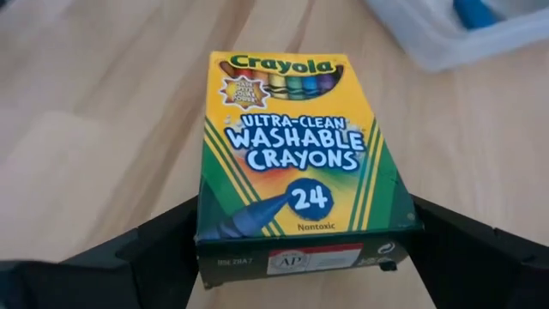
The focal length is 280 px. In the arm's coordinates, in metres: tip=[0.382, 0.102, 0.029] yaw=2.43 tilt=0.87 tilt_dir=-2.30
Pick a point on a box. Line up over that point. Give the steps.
Box: pixel (305, 206)
Spot straight below the gripper: (302, 203)
Error right in the picture ≈ -0.001 m
Error up in the picture ≈ -0.009 m
Picture right, in the arm's axes = (cos(yaw), sin(yaw)) = (cos(2.43), sin(2.43)) = (-0.757, 0.653)
Picture up, in the arm's axes = (-sin(yaw), cos(yaw)) = (-0.653, -0.757)
Move = error right × picture right + error up × picture up = -0.001 × (-0.757, 0.653) + (-0.009) × (-0.653, -0.757) = (0.007, 0.006) m
Goal = tip + move = (0.382, 0.102) + (0.007, 0.006) = (0.389, 0.108) m
Length of the move = √(0.007² + 0.006²) = 0.009 m
Lined up before moving (within 0.02 m)? 0.009 < 0.02, so yes
